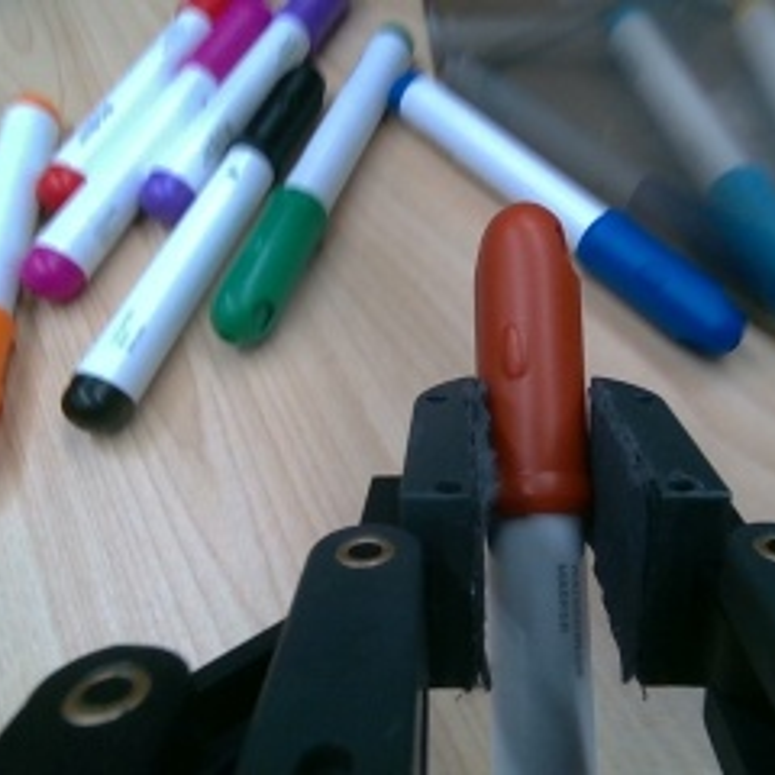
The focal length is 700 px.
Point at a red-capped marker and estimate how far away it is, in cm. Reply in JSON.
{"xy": [527, 298], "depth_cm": 11.6}
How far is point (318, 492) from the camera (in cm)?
15.9
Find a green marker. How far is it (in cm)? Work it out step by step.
Pixel: (276, 253)
Endpoints: (291, 172), (337, 196)
Size in the image = √((337 - 291)² + (196 - 172)²) = 52 px
Physical size ≈ 1.4 cm
Distance from the camera = focal length · physical size / size in the image = 700 · 1.4 / 52 = 18.8 cm
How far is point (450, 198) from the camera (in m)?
0.211
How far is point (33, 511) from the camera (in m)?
0.157
